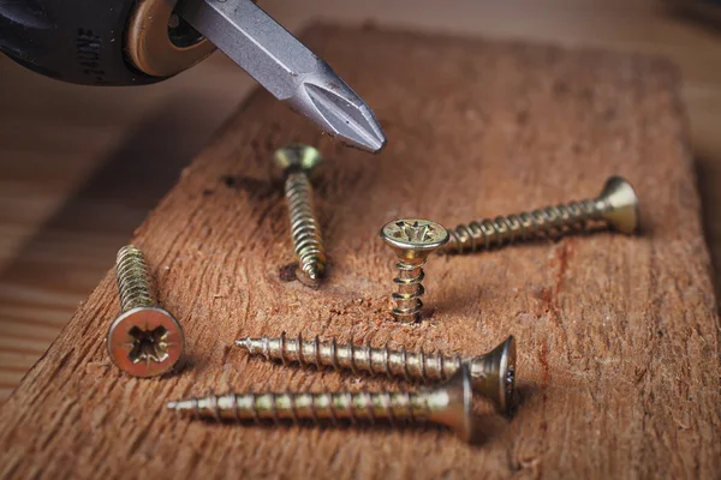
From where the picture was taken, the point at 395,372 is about 14.3 cm away.
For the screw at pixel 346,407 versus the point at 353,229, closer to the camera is the screw at pixel 346,407.
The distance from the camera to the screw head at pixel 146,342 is 14.3 cm.
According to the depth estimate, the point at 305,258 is 16.1 cm from the camera.
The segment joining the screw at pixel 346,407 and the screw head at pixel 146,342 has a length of 2.2 cm.
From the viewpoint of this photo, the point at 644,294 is 16.2 cm away.
